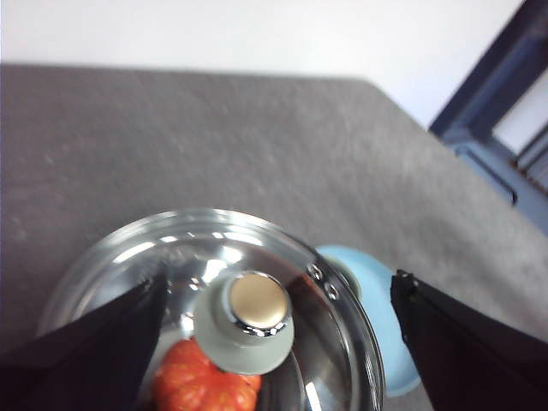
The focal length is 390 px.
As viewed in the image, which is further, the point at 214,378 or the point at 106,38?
the point at 106,38

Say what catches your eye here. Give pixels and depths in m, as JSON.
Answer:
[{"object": "lid", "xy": [249, 318], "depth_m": 0.234}]

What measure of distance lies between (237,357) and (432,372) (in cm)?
15.7

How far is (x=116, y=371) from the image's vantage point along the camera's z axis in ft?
0.319

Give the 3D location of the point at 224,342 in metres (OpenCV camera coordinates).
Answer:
(-0.035, 0.085, 0.242)

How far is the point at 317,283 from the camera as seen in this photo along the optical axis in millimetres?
340

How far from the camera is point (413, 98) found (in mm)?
1414

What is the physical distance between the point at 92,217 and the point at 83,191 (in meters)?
0.047

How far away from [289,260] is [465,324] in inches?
10.56

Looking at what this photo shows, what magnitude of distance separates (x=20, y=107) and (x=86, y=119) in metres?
0.088

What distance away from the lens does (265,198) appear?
629 mm

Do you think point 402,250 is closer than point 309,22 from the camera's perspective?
Yes

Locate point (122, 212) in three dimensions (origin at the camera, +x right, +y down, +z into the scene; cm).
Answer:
(-20.1, 0.9, 49.9)

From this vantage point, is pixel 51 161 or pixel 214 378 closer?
pixel 214 378

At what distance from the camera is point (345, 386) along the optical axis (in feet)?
0.995

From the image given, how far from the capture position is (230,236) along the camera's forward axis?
1.200 ft

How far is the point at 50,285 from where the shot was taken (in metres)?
0.399

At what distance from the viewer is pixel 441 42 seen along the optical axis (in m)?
1.266
